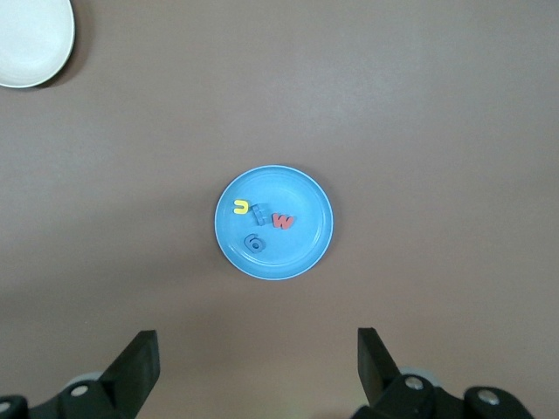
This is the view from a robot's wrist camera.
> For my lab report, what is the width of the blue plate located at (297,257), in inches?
7.8 in or so.
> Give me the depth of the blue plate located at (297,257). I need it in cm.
About 59.2 cm.
